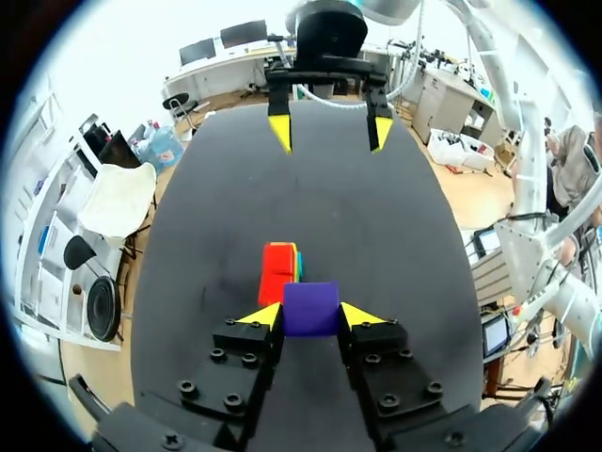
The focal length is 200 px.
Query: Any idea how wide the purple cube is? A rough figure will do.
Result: Approximately 3 cm.
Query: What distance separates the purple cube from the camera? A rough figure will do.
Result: Approximately 10 cm.
